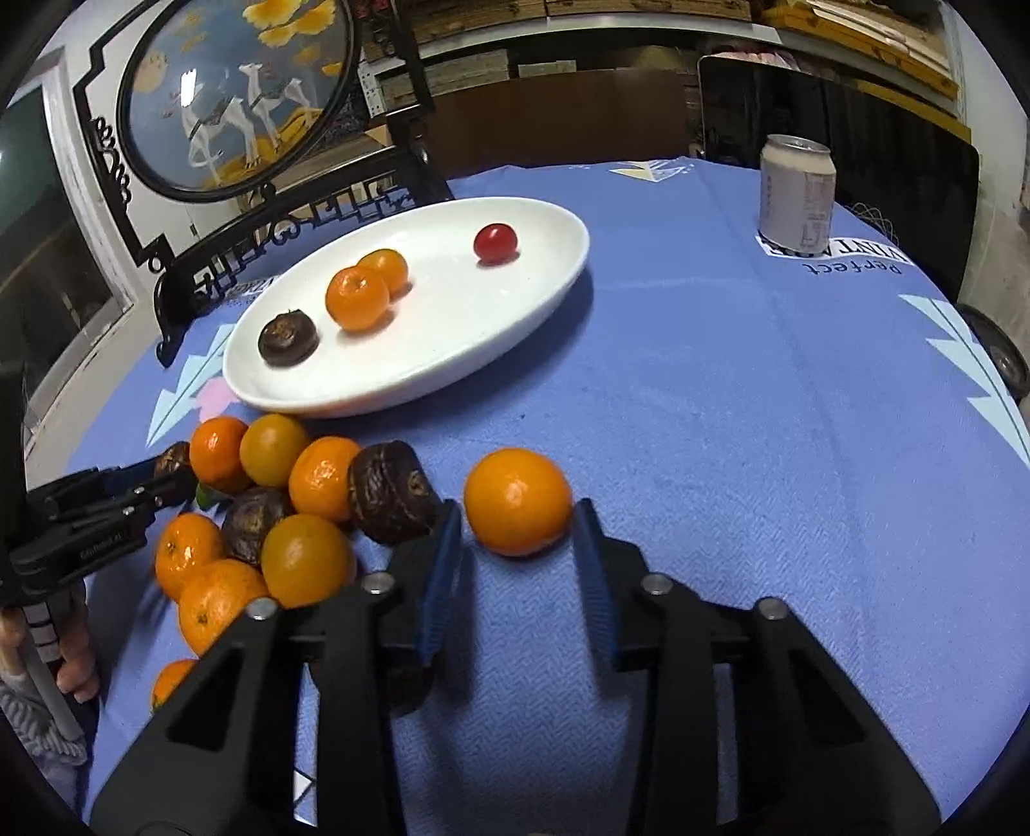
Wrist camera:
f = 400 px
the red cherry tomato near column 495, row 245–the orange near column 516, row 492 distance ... 195 millimetres
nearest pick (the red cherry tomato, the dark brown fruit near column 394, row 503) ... The dark brown fruit
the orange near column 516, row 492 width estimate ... 33 millimetres
